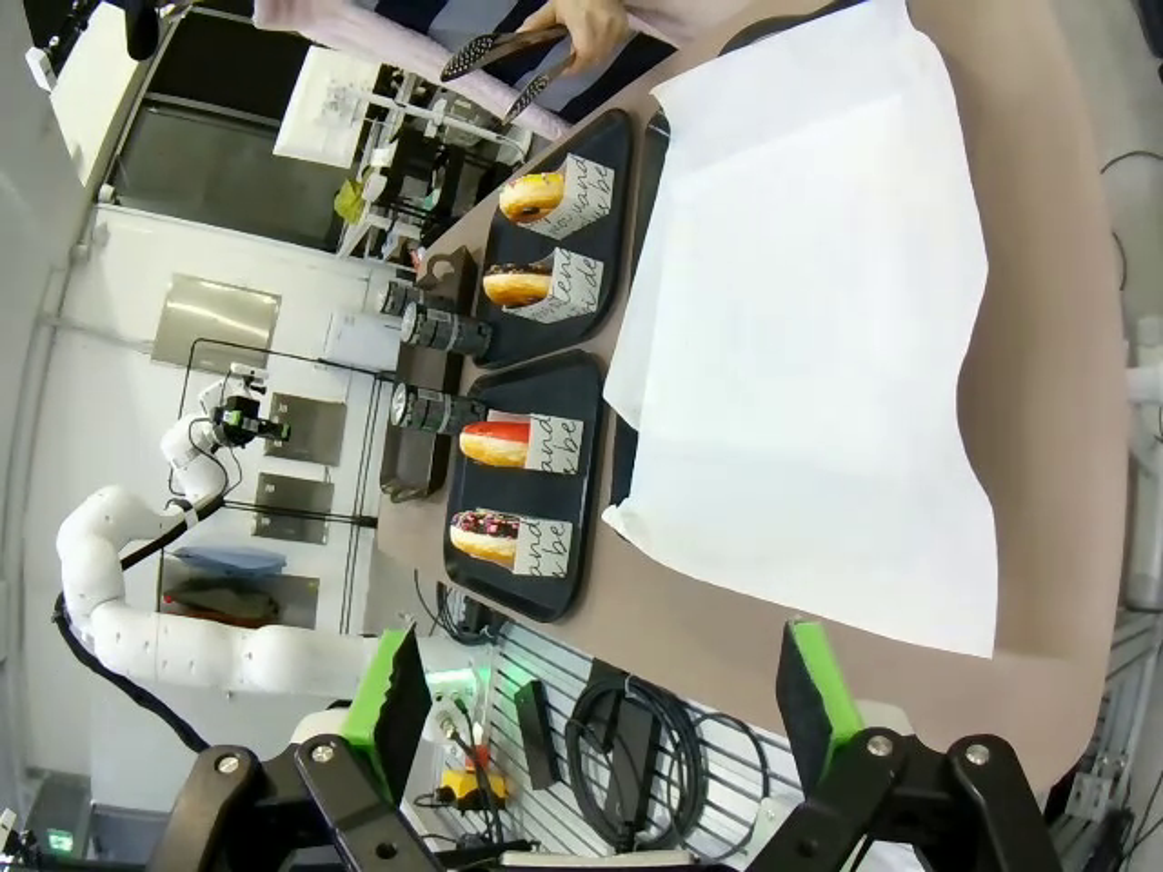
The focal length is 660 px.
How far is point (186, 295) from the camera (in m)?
3.444
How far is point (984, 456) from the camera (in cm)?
29.3
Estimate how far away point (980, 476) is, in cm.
29.3
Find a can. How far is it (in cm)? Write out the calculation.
Pixel: (429, 327)
Endpoints: (401, 321), (490, 339)
Apparent span = sqrt((490 - 401)^2 + (339 - 321)^2) = 91 px
Real span ≈ 11.5 cm
Depth = focal length * real span / apparent span = 660 * 11.5 / 91 = 83.4 cm
